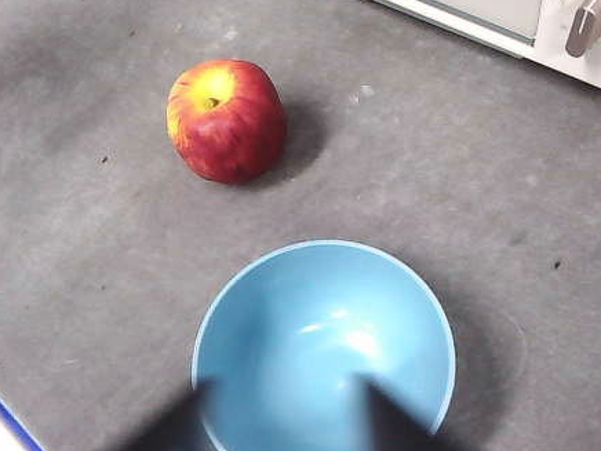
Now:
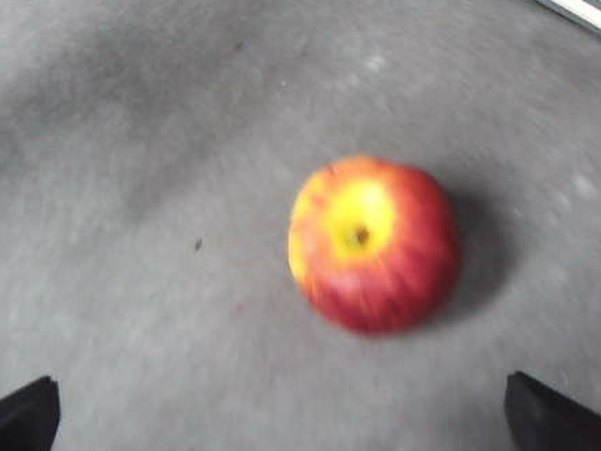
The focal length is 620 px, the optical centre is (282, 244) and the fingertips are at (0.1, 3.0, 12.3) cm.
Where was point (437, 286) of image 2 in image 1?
[265, 126]
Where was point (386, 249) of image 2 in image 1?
[229, 101]
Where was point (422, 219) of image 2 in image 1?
[252, 83]
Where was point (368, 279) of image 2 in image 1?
[218, 119]
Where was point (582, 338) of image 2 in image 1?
[368, 172]
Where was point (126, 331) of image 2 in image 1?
[49, 222]
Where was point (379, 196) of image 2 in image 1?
[224, 74]
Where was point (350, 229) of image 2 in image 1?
[206, 99]
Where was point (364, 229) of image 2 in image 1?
[215, 100]
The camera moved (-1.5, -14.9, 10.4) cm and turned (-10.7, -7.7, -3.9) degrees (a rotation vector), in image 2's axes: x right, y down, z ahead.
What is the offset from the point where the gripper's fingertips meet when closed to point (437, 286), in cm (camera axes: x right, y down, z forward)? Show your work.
Match in image 1: (265, 126)
Lens distortion: small
Without the rotation = (265, 126) rotated by (10.7, 7.7, 3.9) degrees = (363, 1)
Shift in y = 1 - 286 = -285 px
Pixels from centre = 1 - 244 = -243 px
Depth = (focal length * move down - pixels from centre * move ahead) / shift = (620 * (-14.9) - (-243) * 10.4) / (-285) = (-9238 - (-2527.2)) / (-285) = -6710.8 / (-285) = 23.5 cm
Right of the camera = (x - centre x) * depth / focal length = (437 - 282) * 23.5 / 620 = 5.9 cm
Down from the camera = (y - centre y) * depth / focal length = (286 - 244) * 23.5 / 620 = 1.6 cm
Offset = (right, down, depth) - fingertips = (5.9, 1.6, 23.5) - (0.1, 3.0, 12.3) = (5.8, -1.4, 11.2) cm
If I closed now, would that point be between the fingertips? no
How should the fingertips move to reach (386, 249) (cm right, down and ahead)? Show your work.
Match in image 1: (229, 101)
Lens distortion: small
Without the rotation = (229, 101) rotated by (10.7, 7.7, 3.9) degrees = (327, -28)
Shift in y = -28 - 249 = -277 px
Pixels from centre = -28 - 244 = -272 px
Depth = (focal length * move down - pixels from centre * move ahead) / shift = (620 * (-14.9) - (-272) * 10.4) / (-277) = (-9238 - (-2828.8)) / (-277) = -6409.2 / (-277) = 23.1 cm
Right of the camera = (x - centre x) * depth / focal length = (386 - 282) * 23.1 / 620 = 3.9 cm
Down from the camera = (y - centre y) * depth / focal length = (249 - 244) * 23.1 / 620 = 0.2 cm
Offset = (right, down, depth) - fingertips = (3.9, 0.2, 23.1) - (0.1, 3.0, 12.3) = (3.8, -2.8, 10.8) cm
If I closed now, would that point be between the fingertips? no
